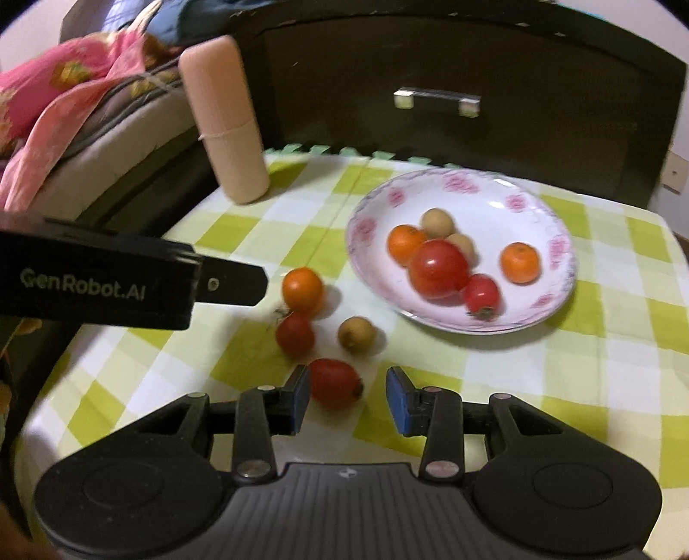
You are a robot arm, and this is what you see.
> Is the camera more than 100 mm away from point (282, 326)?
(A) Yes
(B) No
(A) Yes
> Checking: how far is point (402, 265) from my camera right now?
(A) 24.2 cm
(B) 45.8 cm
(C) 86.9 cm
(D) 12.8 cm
(A) 24.2 cm
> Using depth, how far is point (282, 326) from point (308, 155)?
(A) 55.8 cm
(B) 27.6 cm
(B) 27.6 cm
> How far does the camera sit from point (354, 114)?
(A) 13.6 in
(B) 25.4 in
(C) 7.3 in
(A) 13.6 in
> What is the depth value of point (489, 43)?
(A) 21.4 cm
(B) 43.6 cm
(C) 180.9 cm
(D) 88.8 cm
(A) 21.4 cm
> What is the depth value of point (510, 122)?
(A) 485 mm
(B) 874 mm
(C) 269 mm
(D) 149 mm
(C) 269 mm
